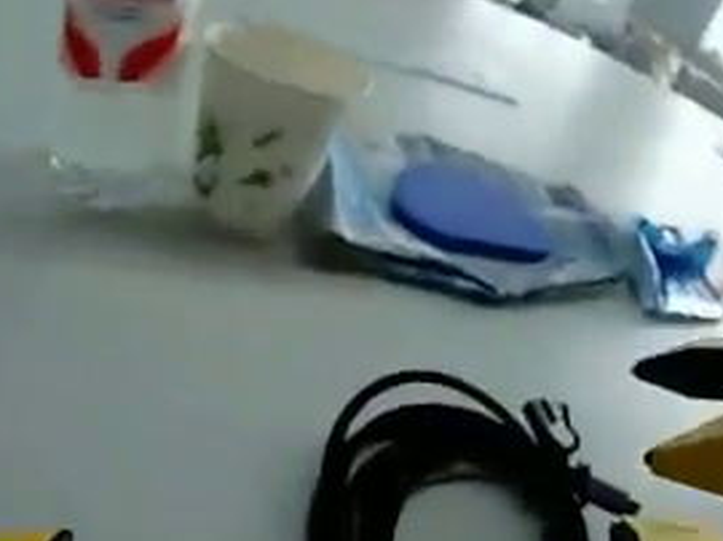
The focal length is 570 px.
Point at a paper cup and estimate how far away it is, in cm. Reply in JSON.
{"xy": [266, 121], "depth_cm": 20.9}
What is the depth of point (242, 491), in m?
0.171
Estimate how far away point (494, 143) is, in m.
0.443
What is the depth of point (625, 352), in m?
0.295
